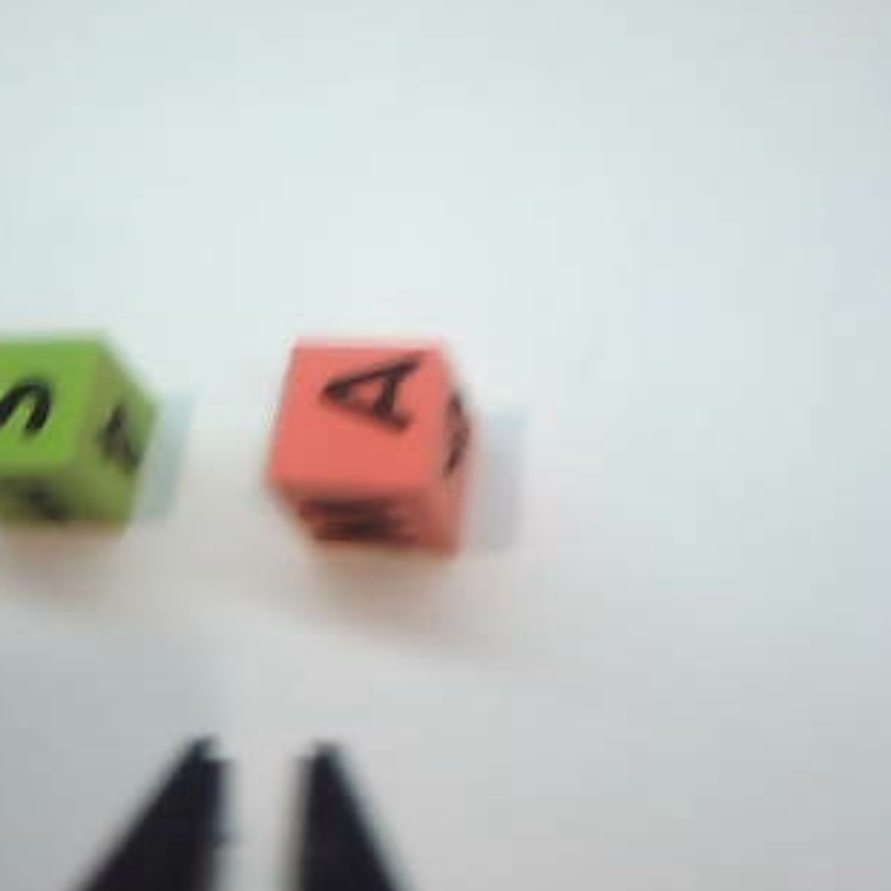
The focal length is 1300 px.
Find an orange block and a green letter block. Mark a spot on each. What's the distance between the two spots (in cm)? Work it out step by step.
Orange block: pixel (369, 441), depth: about 38.4 cm
Green letter block: pixel (44, 426), depth: about 41.3 cm
Gap across the image: about 10.3 cm
Depth gap = 41.3 - 38.4 = 2.9 cm
Distance = sqrt(gap across the image^2 + depth gap^2) = sqrt(10.3^2 + 2.9^2) = 10.7 cm
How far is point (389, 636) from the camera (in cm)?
40.3
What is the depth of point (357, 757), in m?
0.384
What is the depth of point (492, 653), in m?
0.392
